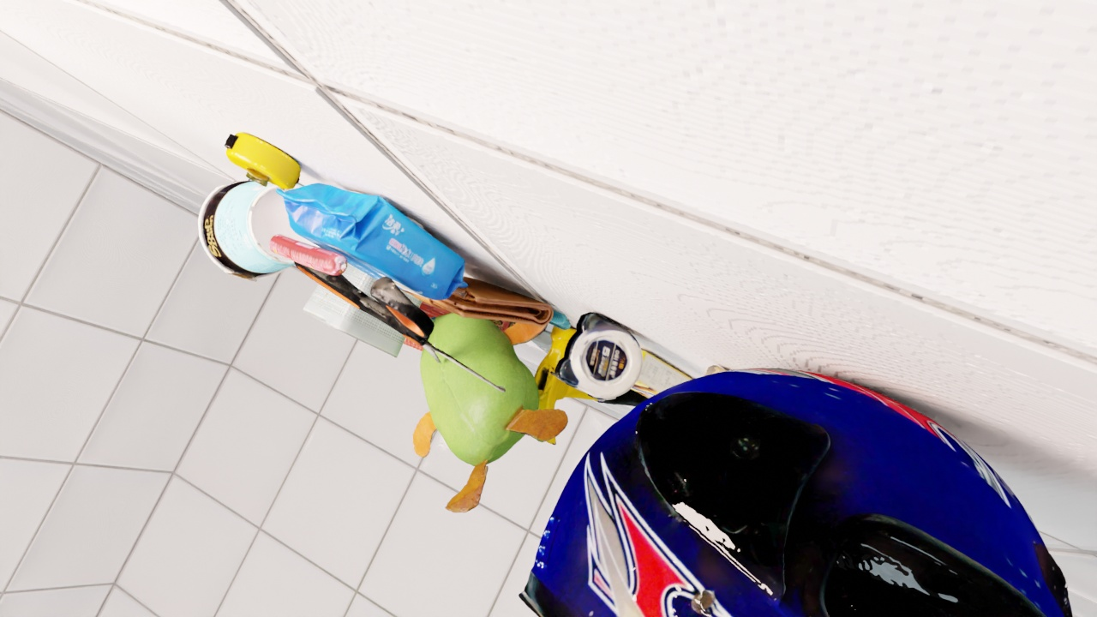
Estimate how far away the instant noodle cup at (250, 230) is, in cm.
79.4
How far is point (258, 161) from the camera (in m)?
0.620
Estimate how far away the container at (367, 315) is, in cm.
85.5
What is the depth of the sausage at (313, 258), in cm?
64.3
